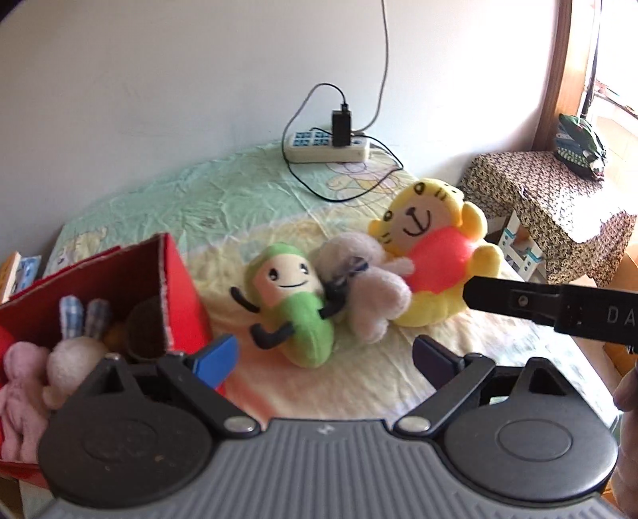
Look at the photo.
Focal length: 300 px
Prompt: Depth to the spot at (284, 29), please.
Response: 47.0 cm

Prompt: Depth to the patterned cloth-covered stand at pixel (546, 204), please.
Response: 69.7 cm

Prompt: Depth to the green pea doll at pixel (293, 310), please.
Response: 26.3 cm

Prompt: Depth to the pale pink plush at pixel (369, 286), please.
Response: 28.0 cm

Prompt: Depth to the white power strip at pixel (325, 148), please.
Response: 54.7 cm

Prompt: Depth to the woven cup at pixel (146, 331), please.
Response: 28.1 cm

